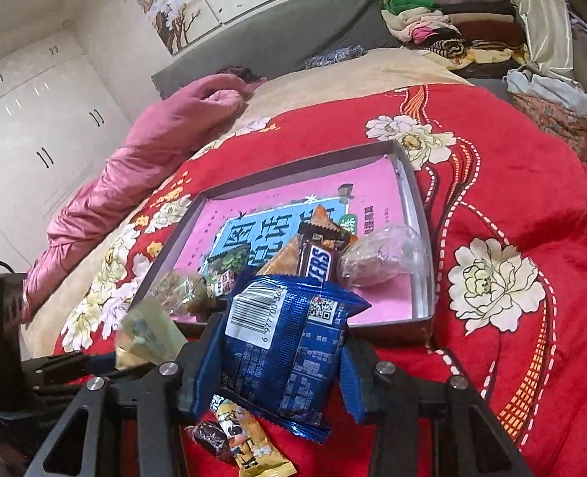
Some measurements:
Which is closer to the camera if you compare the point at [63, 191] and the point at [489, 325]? point at [489, 325]
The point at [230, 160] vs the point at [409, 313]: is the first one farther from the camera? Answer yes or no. yes
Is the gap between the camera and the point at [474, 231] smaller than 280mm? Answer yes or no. yes
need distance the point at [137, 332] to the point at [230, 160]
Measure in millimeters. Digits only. 432
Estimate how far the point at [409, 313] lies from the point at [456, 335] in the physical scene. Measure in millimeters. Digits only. 39
